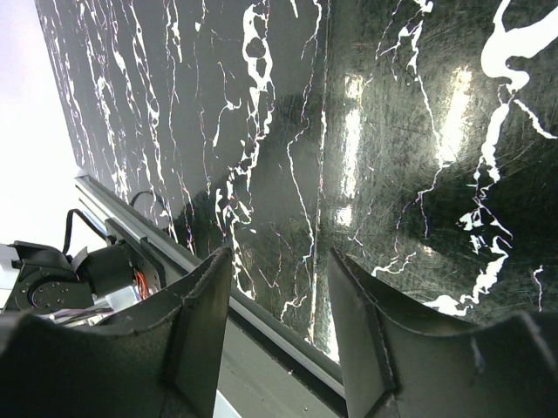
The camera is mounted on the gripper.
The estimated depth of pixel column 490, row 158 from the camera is 11.8 cm.
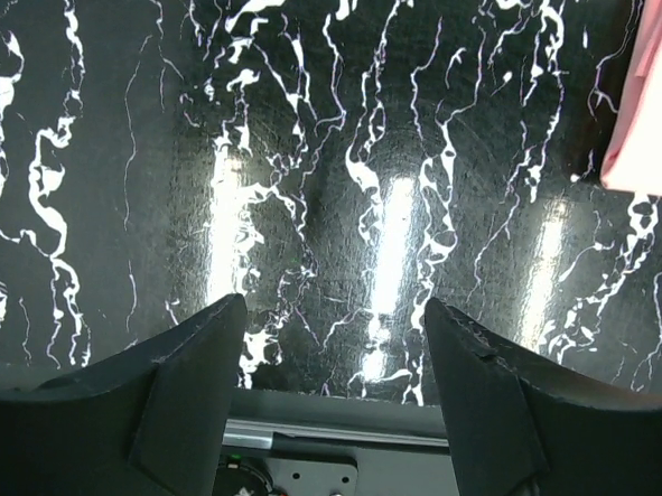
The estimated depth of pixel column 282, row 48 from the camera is 29.3 cm.
